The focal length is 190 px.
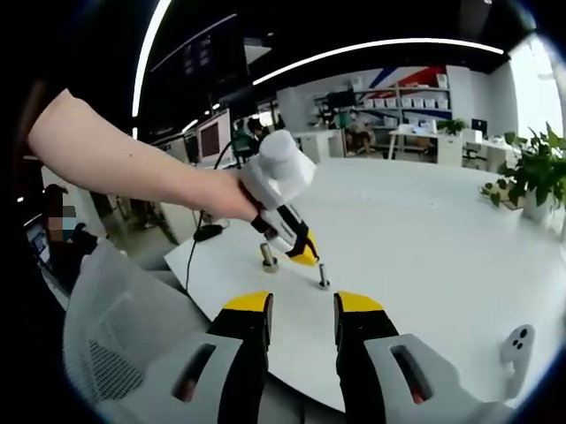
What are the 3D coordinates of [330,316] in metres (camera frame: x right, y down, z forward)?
(0.058, 0.176, 0.274)

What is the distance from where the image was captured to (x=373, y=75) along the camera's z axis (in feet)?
12.78

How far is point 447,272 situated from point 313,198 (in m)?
0.53

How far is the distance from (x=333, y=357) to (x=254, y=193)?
0.829 ft

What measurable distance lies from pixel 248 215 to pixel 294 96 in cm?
597.8

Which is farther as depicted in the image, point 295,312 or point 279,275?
point 279,275

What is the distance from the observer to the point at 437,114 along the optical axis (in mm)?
3167

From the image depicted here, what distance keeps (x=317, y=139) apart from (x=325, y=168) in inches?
98.50

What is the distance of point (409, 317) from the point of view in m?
0.23

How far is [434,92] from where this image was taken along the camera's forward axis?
9.698 ft

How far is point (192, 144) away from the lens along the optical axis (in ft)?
13.12

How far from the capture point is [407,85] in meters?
3.47

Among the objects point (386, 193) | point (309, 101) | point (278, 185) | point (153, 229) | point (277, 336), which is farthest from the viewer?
point (309, 101)

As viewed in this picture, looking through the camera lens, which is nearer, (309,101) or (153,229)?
(153,229)

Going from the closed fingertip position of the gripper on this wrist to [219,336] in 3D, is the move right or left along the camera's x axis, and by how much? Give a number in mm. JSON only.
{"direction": "left", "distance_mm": 43}

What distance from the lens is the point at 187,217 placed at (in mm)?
1963

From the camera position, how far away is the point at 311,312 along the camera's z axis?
289mm

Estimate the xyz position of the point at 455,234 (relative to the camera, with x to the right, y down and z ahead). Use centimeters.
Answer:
(41.7, 6.0, 35.3)

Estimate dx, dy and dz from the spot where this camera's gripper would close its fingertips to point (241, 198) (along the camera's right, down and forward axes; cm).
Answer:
(-7.4, -7.1, 8.6)

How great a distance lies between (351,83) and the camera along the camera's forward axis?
4276mm

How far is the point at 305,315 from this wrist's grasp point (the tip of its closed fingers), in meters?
0.20

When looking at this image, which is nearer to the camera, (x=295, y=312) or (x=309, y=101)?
(x=295, y=312)

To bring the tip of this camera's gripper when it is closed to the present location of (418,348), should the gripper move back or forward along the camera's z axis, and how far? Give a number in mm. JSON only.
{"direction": "back", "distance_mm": 83}

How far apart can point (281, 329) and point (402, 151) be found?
4968 mm

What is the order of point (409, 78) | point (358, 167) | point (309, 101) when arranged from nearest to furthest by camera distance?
point (358, 167), point (409, 78), point (309, 101)

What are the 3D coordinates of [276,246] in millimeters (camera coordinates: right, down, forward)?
(-26, 47, 246)

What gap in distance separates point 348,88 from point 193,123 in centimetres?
441.2
